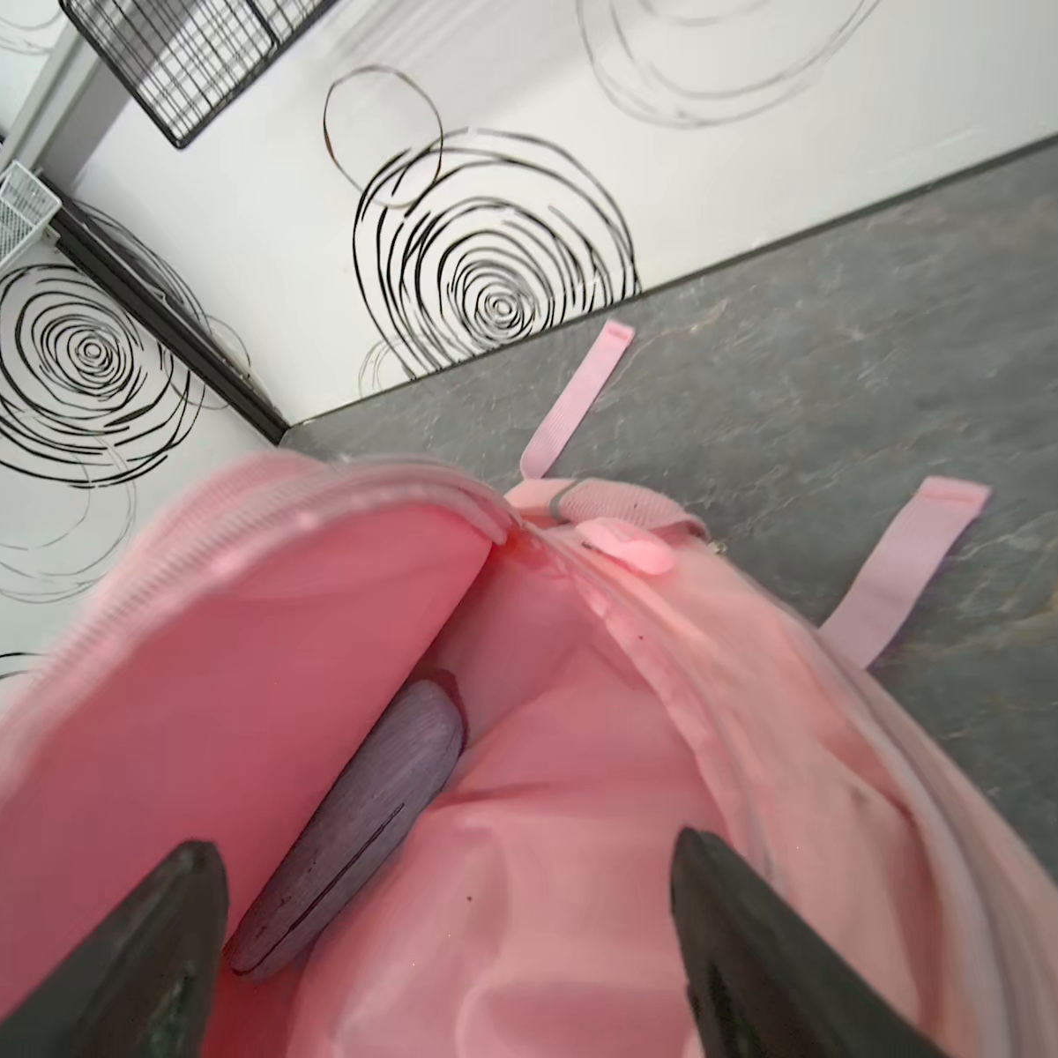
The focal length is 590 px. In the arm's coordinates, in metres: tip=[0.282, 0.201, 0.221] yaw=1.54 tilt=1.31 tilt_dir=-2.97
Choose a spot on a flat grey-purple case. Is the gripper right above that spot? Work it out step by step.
Flat grey-purple case: at (360, 825)
Spot straight below the gripper: (793, 1020)
Error right in the picture ≈ -0.128 m
Error up in the picture ≈ 0.063 m
Picture right, in the arm's axes = (cos(yaw), sin(yaw)) = (cos(1.54), sin(1.54)) = (0.031, 1.000)
Picture up, in the arm's axes = (-sin(yaw), cos(yaw)) = (-1.000, 0.031)
Move = error right * picture right + error up * picture up = -0.128 * (0.031, 1.000) + 0.063 * (-1.000, 0.031) = (-0.067, -0.126) m
New position = tip + move = (0.282, 0.201) + (-0.067, -0.126) = (0.215, 0.075) m
Distance to move = sqrt((-0.067)^2 + (-0.126)^2) = 0.143 m
Lined up (within 0.02 m)? 0.143 >= 0.02, so no
